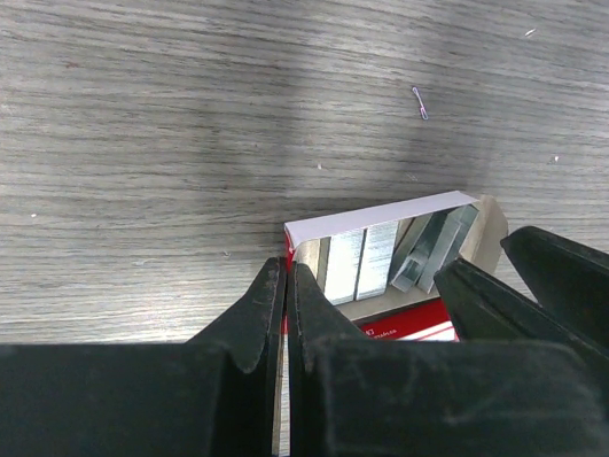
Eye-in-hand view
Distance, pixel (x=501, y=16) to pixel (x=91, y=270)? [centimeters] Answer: Just about 14.7 cm.
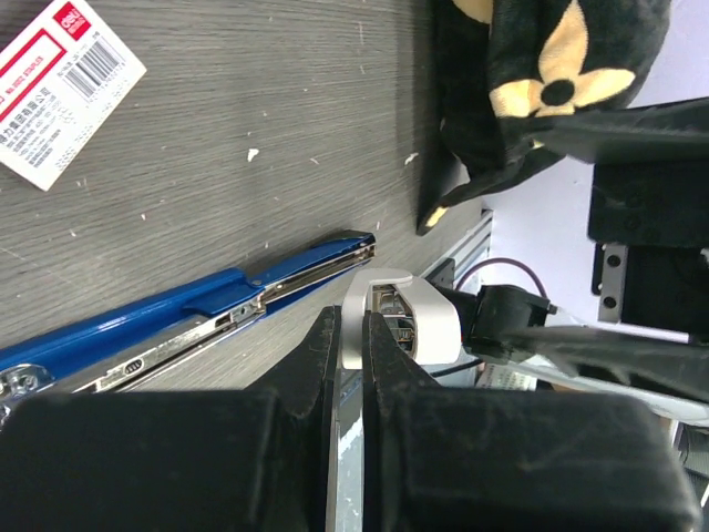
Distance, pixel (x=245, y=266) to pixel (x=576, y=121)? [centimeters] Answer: Just about 21.1 cm.
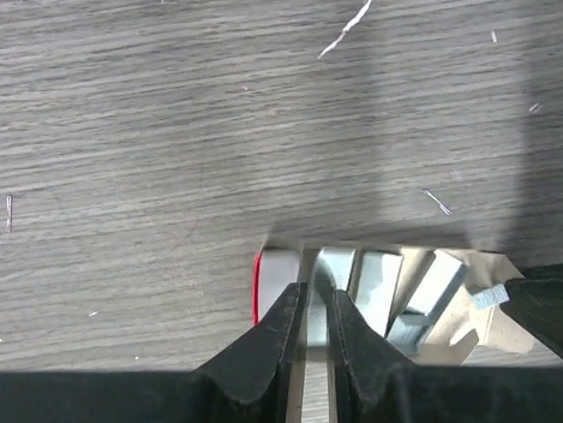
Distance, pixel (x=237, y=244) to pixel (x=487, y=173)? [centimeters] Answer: Just about 8.4 cm.
